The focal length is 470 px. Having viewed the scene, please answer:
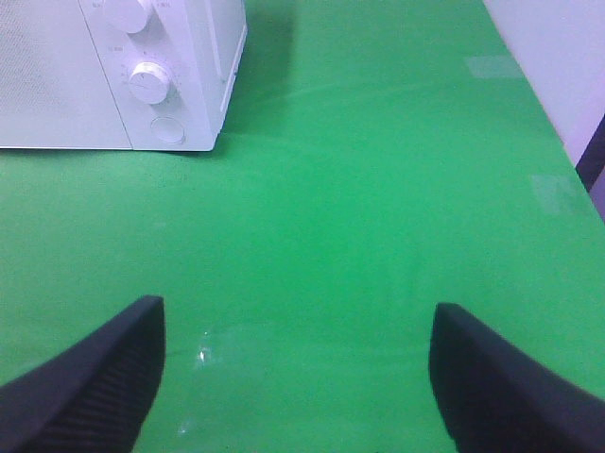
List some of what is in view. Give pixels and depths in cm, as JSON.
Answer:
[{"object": "white wall", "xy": [558, 57], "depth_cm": 58.2}]

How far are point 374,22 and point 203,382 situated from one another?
60.8 centimetres

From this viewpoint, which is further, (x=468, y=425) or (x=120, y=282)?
(x=120, y=282)

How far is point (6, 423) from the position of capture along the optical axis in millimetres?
65

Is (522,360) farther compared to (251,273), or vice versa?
(251,273)

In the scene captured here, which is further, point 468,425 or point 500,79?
point 500,79

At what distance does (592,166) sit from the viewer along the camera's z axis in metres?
0.52

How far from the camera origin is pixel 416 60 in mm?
679

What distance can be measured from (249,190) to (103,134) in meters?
0.17

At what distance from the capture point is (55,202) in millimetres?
499

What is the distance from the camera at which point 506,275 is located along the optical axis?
17.09 inches

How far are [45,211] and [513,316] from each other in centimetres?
46.1

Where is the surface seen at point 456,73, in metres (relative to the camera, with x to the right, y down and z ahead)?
(0.212, -0.188, 0.657)

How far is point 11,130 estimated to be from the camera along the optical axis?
51.7 cm

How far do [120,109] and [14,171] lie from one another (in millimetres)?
151

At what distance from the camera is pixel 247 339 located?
395 mm

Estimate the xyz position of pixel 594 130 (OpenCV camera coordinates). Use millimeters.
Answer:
(316, -85, 518)

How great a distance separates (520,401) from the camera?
8.0cm
